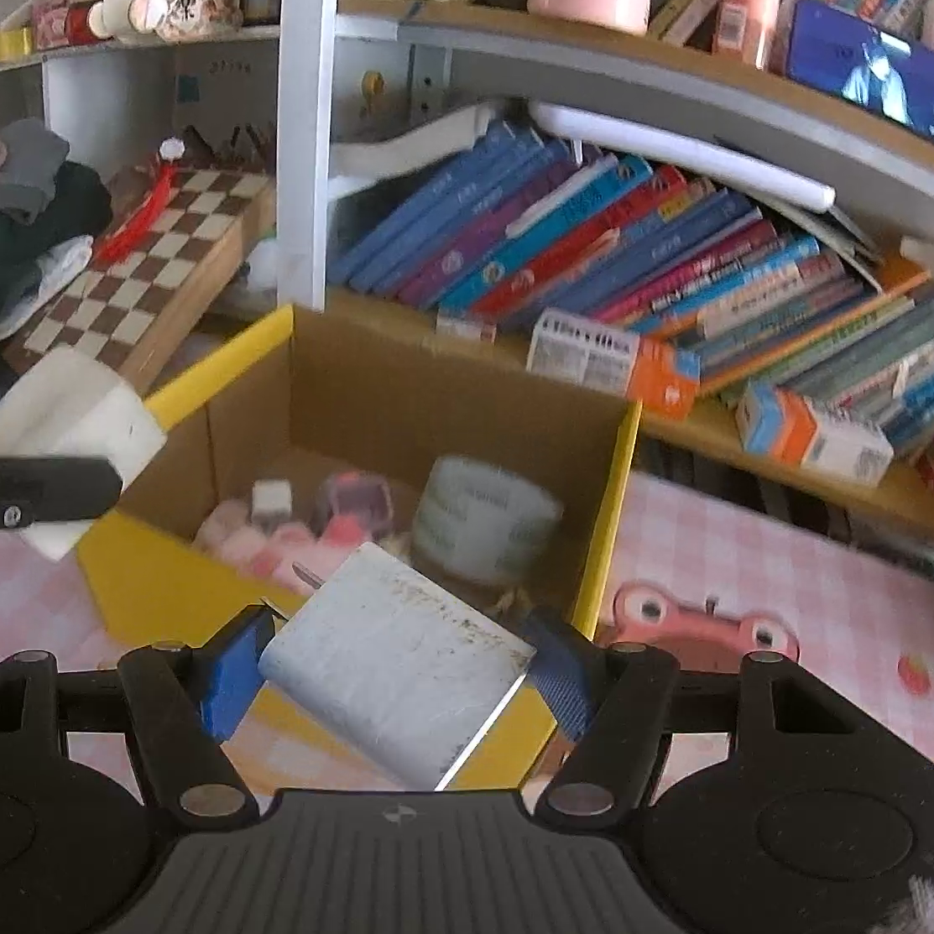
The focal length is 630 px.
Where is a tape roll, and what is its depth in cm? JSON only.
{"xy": [484, 519], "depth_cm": 33.2}
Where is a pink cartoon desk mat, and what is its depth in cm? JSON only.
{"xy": [795, 582], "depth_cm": 39.8}
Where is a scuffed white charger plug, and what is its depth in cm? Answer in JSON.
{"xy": [392, 666], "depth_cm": 12.0}
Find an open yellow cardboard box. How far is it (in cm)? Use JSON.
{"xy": [614, 498], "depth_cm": 27.5}
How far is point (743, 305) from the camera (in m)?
0.462
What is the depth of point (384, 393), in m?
0.413
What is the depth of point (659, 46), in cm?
32.3
